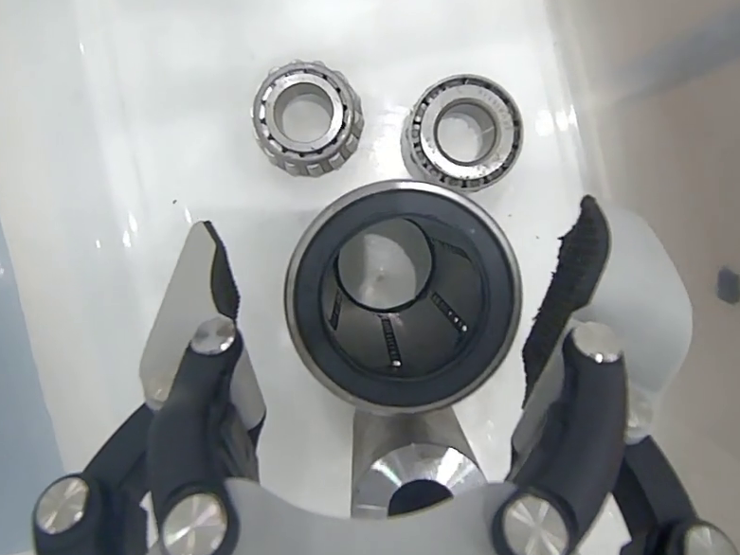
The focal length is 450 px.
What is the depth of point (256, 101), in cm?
14.6
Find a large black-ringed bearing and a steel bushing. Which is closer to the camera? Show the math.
Large black-ringed bearing: at (424, 205), depth ≈ 10.2 cm
Steel bushing: at (301, 152), depth ≈ 14.7 cm
Depths: 10.2 < 14.7
Answer: large black-ringed bearing
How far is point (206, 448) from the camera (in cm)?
6.9
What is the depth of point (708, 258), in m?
0.12
